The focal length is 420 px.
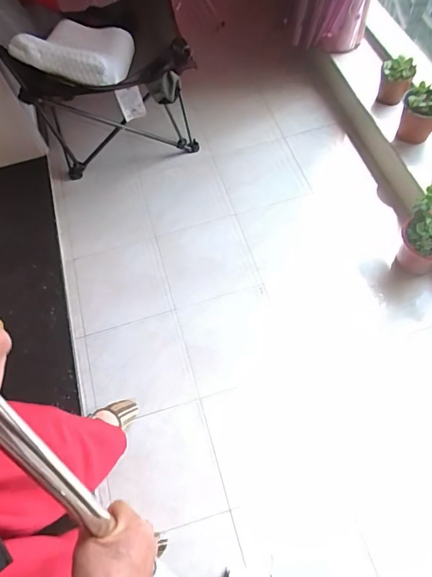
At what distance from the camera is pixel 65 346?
1280 millimetres

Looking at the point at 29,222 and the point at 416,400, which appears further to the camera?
the point at 29,222

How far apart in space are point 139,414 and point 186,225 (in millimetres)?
692

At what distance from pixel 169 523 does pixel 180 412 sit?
0.280m

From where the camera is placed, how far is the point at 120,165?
5.455 feet

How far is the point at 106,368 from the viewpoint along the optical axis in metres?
1.280

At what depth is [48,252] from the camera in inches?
57.95

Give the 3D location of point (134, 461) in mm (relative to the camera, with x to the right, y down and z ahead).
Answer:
(-221, 468, 1135)

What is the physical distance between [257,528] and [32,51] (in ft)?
4.679

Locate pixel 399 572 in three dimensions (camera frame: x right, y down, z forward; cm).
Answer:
(44.8, 69.1, 102.0)

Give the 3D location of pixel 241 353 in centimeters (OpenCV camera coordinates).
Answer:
(7.9, 20.3, 130.5)

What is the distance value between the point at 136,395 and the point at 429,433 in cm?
87.2

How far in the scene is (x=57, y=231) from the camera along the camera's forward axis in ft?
5.006

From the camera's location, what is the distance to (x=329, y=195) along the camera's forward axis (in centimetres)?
165.4

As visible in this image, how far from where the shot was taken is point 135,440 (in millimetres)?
1158

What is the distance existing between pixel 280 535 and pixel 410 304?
809mm

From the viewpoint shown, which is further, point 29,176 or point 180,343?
point 29,176

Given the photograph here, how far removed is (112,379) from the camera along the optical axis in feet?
4.147

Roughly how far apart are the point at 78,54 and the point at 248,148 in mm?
750

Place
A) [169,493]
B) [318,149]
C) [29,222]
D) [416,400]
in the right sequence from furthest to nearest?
[318,149] → [29,222] → [416,400] → [169,493]

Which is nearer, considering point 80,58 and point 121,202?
point 80,58

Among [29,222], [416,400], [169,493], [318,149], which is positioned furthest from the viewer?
[318,149]

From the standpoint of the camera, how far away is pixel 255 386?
1.264 m
